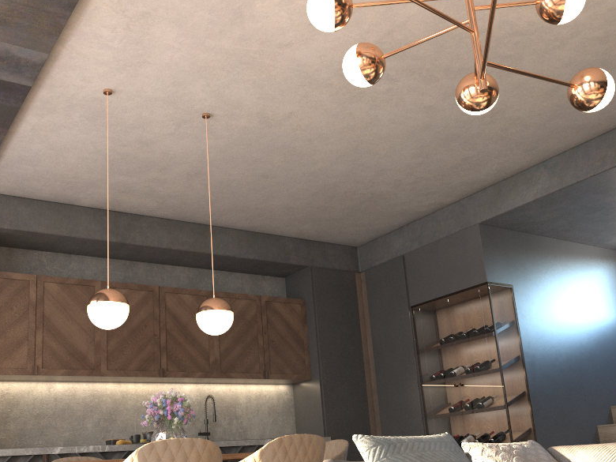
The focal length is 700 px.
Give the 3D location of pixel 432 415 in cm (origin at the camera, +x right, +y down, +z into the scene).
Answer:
(121, 178, 672)

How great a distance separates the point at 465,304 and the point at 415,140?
6.14 ft

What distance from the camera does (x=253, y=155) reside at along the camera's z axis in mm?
5507

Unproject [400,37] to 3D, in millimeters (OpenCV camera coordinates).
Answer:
(538, -1125, 4202)

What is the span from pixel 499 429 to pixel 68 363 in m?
3.77

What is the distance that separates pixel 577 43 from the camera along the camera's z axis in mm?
4443

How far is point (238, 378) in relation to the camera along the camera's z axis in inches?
263

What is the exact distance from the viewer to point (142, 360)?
20.3 ft

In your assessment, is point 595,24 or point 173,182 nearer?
point 595,24

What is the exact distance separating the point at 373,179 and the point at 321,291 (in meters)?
1.73

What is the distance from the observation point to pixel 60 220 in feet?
19.7

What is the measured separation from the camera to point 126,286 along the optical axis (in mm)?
6323

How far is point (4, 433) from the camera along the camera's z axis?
18.5 ft

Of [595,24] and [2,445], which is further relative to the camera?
[2,445]

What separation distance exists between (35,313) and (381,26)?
3689 mm

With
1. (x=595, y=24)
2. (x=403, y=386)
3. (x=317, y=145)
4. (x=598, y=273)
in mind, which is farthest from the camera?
(x=598, y=273)

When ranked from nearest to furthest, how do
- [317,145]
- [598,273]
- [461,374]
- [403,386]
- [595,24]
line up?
[595,24] → [317,145] → [461,374] → [403,386] → [598,273]

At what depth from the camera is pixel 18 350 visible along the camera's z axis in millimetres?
5585

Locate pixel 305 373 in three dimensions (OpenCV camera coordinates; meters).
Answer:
(-0.03, 1.48, 7.18)

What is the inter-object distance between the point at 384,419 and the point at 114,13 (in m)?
5.01

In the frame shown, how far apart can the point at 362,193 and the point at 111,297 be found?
311cm

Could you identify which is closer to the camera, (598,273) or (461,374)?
(461,374)

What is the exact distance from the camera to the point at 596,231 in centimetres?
714
